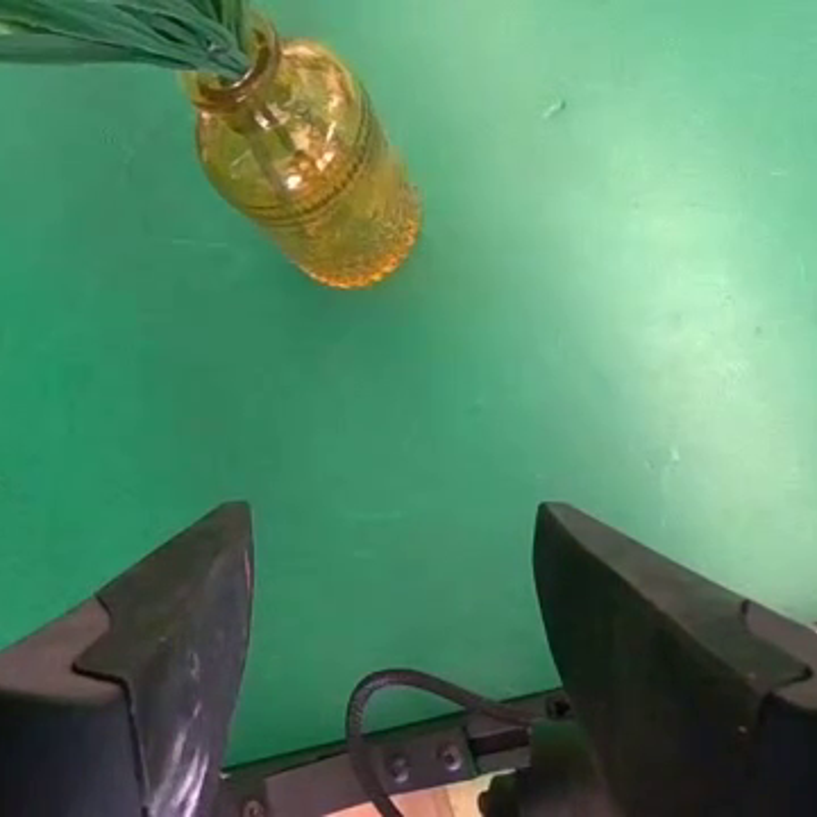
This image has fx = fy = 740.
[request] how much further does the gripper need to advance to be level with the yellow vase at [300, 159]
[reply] 14.7 centimeters.
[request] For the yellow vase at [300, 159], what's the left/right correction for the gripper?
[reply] Left: 1.9 centimeters.
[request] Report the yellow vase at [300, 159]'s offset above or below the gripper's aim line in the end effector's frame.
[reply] Up: 4.9 centimeters.
